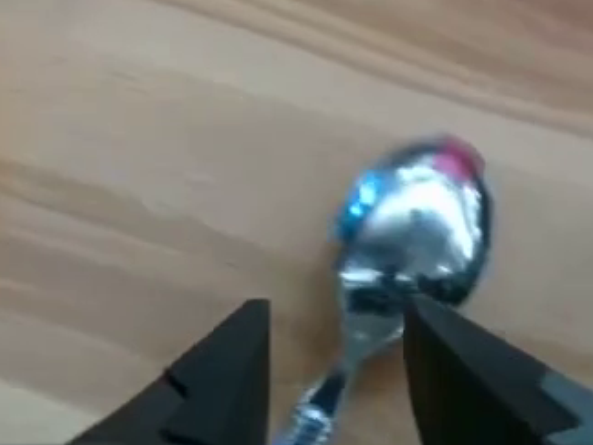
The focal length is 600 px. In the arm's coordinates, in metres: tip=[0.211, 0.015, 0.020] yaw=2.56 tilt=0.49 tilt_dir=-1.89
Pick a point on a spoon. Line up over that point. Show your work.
Spoon: at (411, 230)
Going straight down, the gripper lands at: (345, 315)
Gap right in the picture ~ 0.016 m
Gap up in the picture ~ 0.020 m
Picture right, in the arm's axes = (cos(yaw), sin(yaw)) = (cos(2.56), sin(2.56)) = (-0.836, 0.549)
Picture up, in the arm's axes = (-sin(yaw), cos(yaw)) = (-0.549, -0.836)
Move = gap right * picture right + gap up * picture up = 0.016 * (-0.836, 0.549) + 0.020 * (-0.549, -0.836) = (-0.024, -0.008) m
New position = tip + move = (0.211, 0.015) + (-0.024, -0.008) = (0.187, 0.007) m
Length of the move = sqrt((-0.024)**2 + (-0.008)**2) = 0.025 m
Lined up before the move (within 0.02 m)? 0.025 >= 0.02, so no
